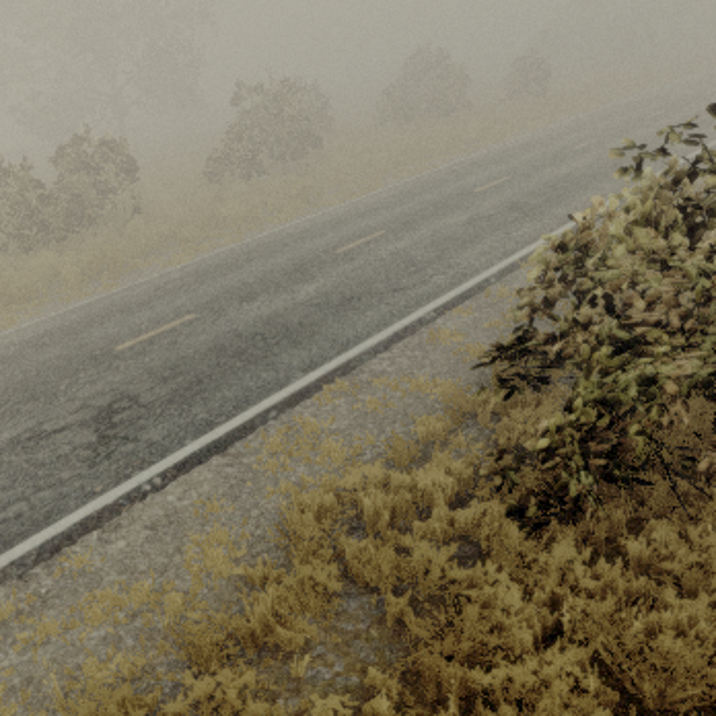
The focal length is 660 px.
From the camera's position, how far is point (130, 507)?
6997 millimetres

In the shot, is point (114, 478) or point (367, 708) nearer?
point (367, 708)

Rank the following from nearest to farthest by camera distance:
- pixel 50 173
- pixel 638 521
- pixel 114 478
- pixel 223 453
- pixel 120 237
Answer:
1. pixel 638 521
2. pixel 114 478
3. pixel 223 453
4. pixel 120 237
5. pixel 50 173

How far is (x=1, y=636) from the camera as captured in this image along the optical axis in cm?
529

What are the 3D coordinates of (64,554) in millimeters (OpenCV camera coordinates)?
(-3042, 2029, 6304)

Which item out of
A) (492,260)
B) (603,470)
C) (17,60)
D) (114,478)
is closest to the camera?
(603,470)

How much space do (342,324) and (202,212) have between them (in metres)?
12.1

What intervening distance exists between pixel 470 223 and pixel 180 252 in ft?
23.3

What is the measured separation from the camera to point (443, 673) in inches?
178

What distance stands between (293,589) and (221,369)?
5.00 m

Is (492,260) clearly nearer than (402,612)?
No

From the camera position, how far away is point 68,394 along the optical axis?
9473 mm

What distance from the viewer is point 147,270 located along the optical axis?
16792mm

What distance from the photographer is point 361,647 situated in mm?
5073

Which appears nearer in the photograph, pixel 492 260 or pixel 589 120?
pixel 492 260

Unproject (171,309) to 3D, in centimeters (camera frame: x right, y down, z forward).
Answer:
(-362, -87, 1268)

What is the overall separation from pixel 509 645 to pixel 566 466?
6.34ft

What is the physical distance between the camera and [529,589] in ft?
17.9

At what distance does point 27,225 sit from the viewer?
18.9 metres

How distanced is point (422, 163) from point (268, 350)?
16.2 metres
